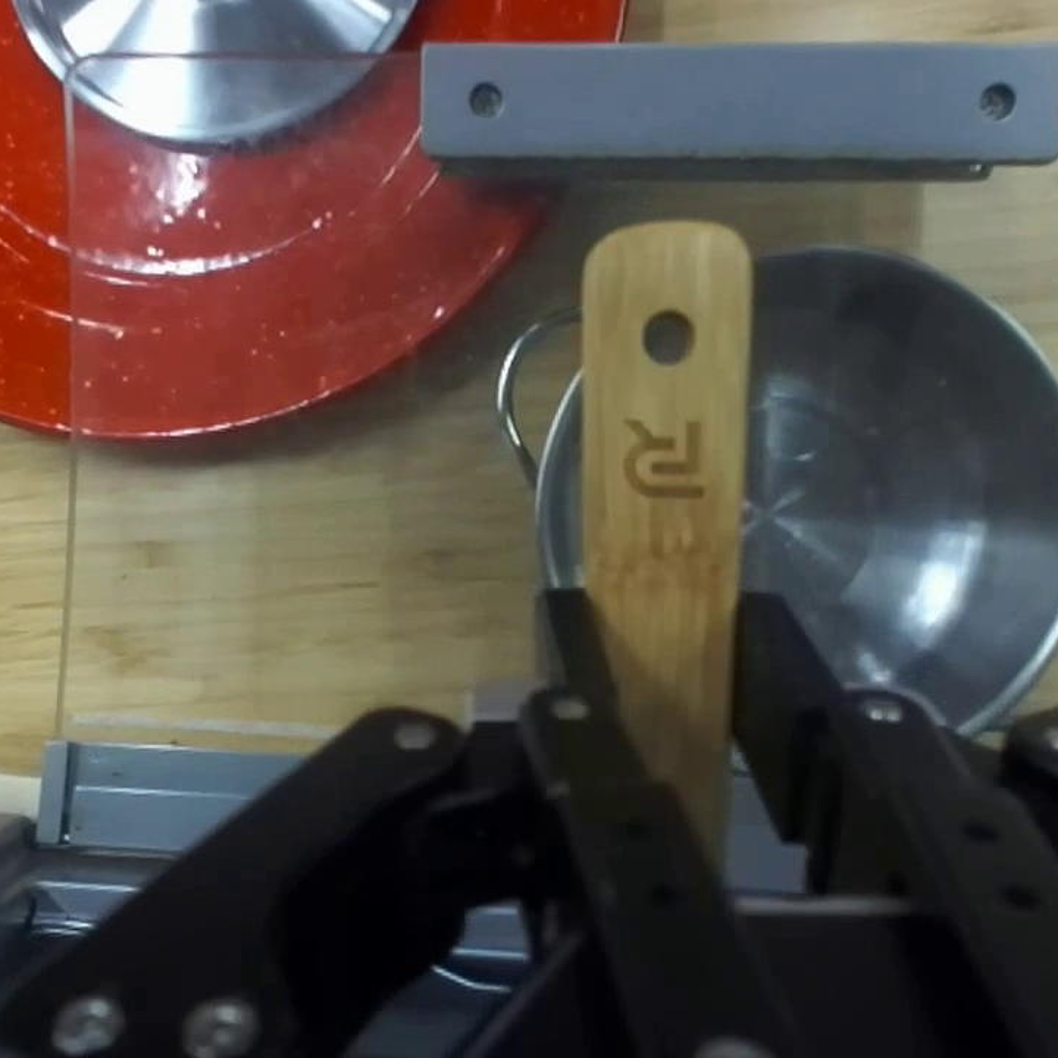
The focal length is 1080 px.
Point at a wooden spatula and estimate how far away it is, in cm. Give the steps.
Position in the image: (669, 269)
Edges: (584, 541), (739, 541)
Size in pixels = 739 − 584 = 155 px
Real size ≈ 2.3 cm
Distance = focal length × real size ÷ size in pixels = 1080 × 2.3 ÷ 155 = 16.0 cm
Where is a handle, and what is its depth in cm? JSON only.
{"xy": [506, 387], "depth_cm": 26.1}
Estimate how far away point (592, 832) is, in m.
0.096
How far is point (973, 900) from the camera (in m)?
0.088
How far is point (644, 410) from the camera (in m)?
0.158
